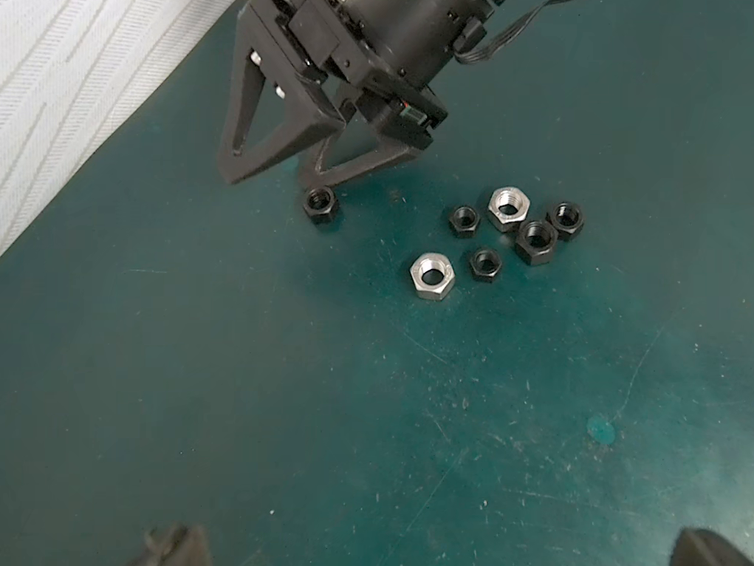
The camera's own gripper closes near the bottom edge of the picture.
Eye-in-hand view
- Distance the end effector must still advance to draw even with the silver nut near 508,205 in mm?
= 237
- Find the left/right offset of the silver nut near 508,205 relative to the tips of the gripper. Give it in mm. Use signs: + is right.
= 44
